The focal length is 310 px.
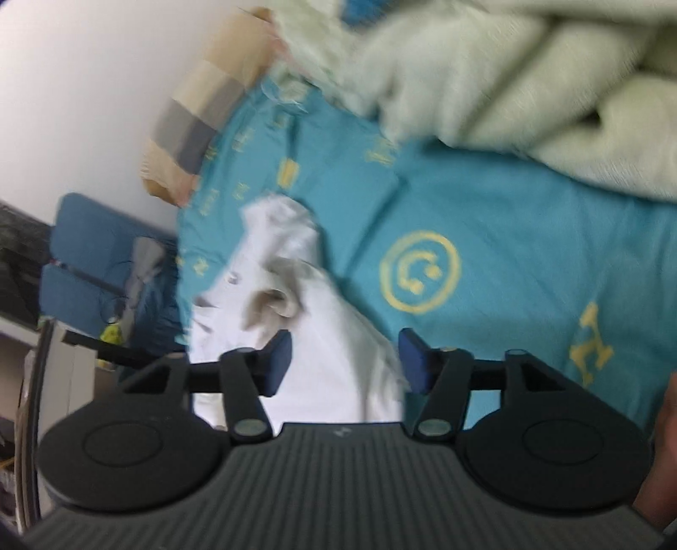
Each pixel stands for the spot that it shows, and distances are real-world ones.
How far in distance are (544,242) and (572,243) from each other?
0.024 meters

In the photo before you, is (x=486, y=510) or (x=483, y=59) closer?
(x=486, y=510)

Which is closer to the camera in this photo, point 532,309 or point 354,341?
point 532,309

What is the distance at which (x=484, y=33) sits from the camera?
13.9cm

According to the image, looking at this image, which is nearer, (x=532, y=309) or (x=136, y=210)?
(x=532, y=309)

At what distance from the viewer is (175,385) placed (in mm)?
69

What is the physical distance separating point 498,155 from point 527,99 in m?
0.127

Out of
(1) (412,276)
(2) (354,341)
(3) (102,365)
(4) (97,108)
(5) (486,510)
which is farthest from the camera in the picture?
(3) (102,365)

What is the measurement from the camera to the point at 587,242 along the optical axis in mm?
185

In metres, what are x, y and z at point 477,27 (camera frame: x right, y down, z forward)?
(0.083, -0.147, 0.142)

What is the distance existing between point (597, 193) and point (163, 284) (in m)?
1.212

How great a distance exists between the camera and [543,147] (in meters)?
0.179

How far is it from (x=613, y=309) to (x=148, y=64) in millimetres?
1418

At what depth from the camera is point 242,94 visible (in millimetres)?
855

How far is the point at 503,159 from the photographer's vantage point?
10.47 inches

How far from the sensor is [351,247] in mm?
338

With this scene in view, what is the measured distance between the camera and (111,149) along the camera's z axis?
987mm

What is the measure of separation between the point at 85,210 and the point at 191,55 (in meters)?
0.820

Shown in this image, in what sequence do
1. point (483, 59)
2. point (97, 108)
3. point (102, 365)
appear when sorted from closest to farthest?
1. point (483, 59)
2. point (97, 108)
3. point (102, 365)

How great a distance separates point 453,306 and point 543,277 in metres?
0.076

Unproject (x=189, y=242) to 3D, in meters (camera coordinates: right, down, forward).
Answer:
(-0.413, -0.055, 0.768)

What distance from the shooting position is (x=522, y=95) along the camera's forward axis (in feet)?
0.497

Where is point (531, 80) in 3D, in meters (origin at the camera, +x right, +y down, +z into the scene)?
(0.112, -0.110, 0.141)
